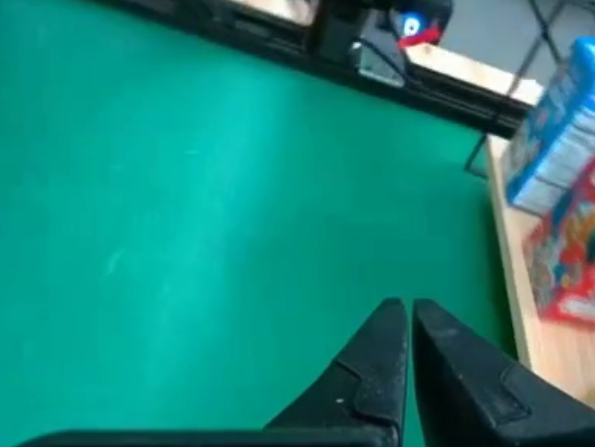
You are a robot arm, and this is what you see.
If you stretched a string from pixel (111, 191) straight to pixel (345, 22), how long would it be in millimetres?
294mm
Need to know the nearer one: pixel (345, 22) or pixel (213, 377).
pixel (213, 377)
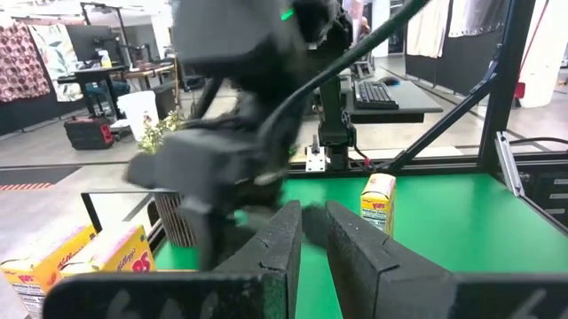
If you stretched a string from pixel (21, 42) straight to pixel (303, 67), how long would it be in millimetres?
6254mm
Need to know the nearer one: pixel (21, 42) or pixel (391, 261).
pixel (391, 261)
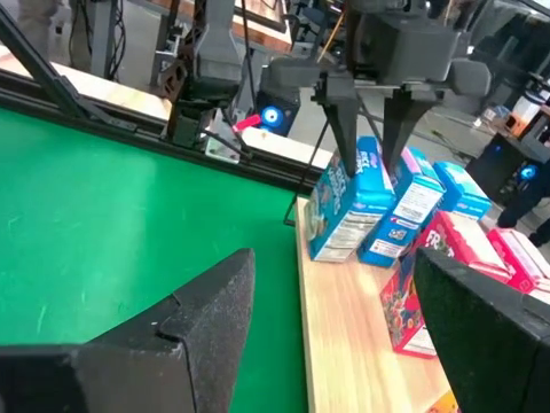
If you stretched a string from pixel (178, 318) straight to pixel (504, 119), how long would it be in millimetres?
4118mm
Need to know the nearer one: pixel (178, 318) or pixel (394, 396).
pixel (178, 318)
